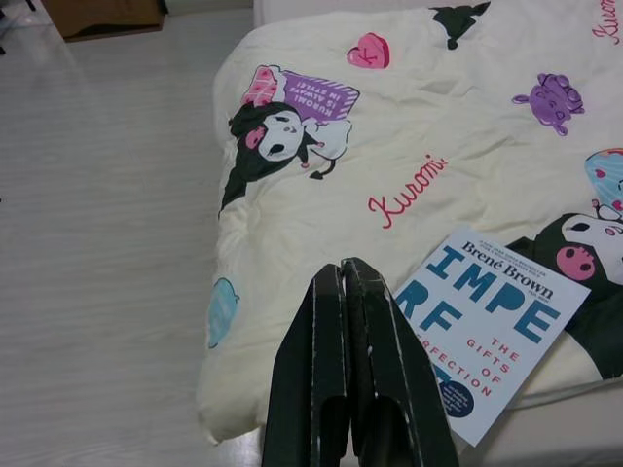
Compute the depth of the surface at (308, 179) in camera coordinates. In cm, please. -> 51.3 centimetres
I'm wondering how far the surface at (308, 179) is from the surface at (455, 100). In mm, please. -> 259 millimetres
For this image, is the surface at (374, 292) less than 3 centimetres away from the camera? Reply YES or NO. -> NO
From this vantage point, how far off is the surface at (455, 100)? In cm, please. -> 58.7 centimetres
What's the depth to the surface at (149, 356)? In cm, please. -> 83.6 centimetres
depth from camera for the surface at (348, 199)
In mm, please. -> 489 millimetres
